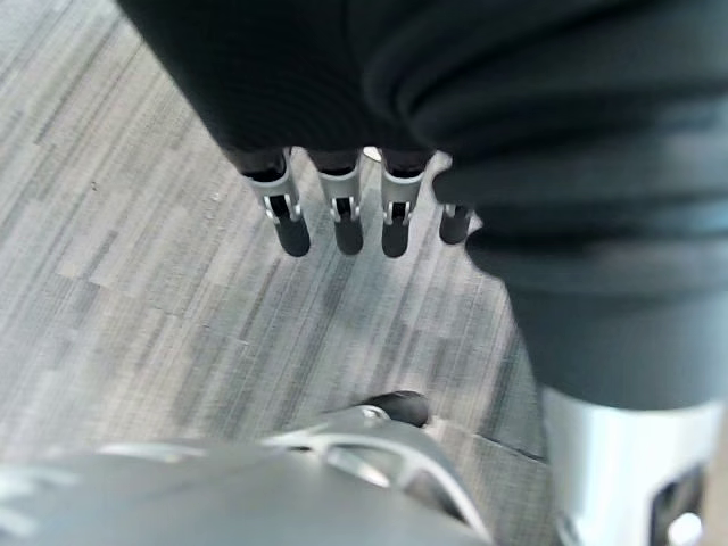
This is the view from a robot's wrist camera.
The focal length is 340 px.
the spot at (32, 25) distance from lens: 635 millimetres
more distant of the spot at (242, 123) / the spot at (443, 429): The spot at (443, 429)
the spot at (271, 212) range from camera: 153 millimetres
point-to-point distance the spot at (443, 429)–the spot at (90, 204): 692 millimetres
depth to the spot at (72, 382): 533 millimetres
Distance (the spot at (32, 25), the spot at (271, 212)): 900 millimetres
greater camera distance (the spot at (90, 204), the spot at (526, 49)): The spot at (90, 204)
